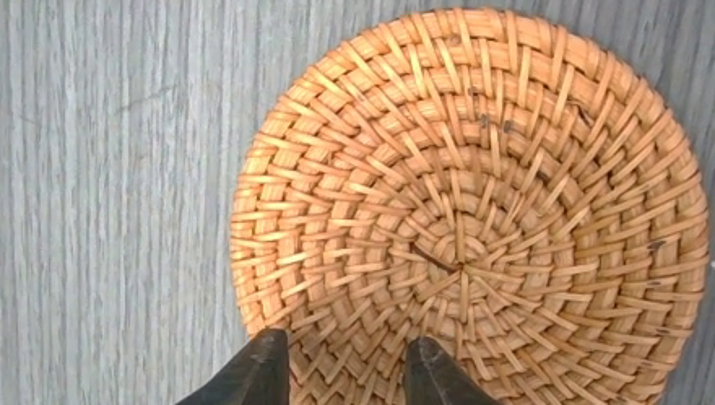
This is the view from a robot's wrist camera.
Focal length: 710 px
- Estimate the true distance between point (112, 191) and point (275, 327).
Options: 17 millimeters | 49 millimeters | 24 millimeters | 34 millimeters
- 49 millimeters
- Could you tell me how far apart point (616, 186) and point (143, 314) really are?
Options: 53 millimeters | 108 millimeters
- 108 millimeters
- distance from camera to point (649, 30)?
Options: 91 millimeters | 207 millimeters | 137 millimeters
- 137 millimeters
- Estimate the distance between the camera and point (639, 332).
Options: 35 millimeters | 139 millimeters | 70 millimeters
- 139 millimeters
- What's the camera's distance to point (112, 191)?
Options: 161 millimeters | 85 millimeters
- 161 millimeters
- How far is point (5, 217) from where the picture was taken?
Options: 167 millimeters | 286 millimeters | 57 millimeters | 97 millimeters
- 167 millimeters
- Relative to the camera, is point (143, 314) nearer than point (616, 186)?
Options: No | Yes
- No
